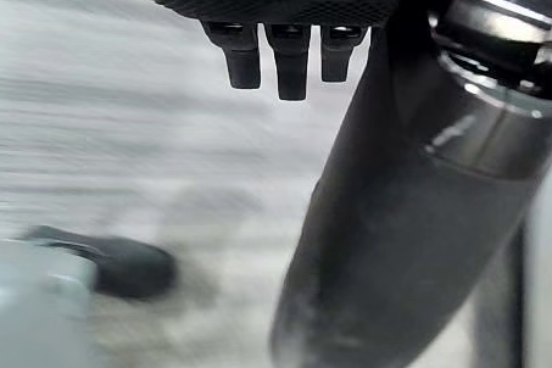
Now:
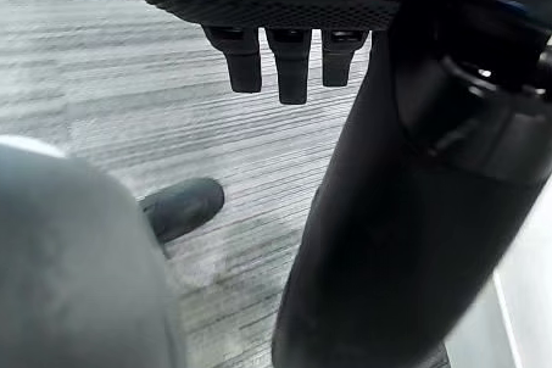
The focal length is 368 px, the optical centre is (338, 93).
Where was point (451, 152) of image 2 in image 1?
on the gripper
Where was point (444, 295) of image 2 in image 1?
on the gripper
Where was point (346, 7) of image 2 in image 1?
on the gripper
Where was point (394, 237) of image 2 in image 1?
on the gripper
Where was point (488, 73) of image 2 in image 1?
on the gripper
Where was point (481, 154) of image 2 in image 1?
on the gripper
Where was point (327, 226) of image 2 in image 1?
on the gripper
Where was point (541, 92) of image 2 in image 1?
on the gripper
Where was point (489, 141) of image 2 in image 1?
on the gripper
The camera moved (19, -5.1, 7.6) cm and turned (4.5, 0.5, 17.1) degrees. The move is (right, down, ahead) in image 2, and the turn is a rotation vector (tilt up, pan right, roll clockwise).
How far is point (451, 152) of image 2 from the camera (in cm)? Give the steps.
Match in image 1: it moves with the camera, so can't triangulate
Depth ≈ 6.5 cm
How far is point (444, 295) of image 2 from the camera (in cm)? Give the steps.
Match in image 1: it moves with the camera, so can't triangulate
Depth ≈ 7.6 cm
